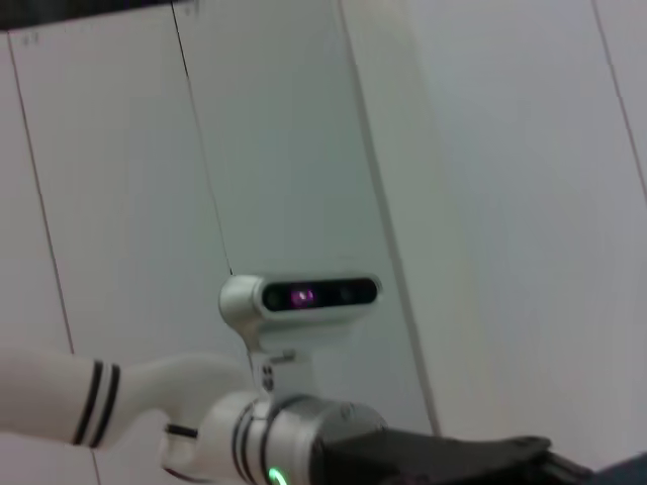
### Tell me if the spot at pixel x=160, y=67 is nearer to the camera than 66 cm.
No

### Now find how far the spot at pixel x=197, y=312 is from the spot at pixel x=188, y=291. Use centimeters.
They're about 4.2 cm apart.

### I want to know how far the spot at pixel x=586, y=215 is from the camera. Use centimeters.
Close to 63.4 cm.

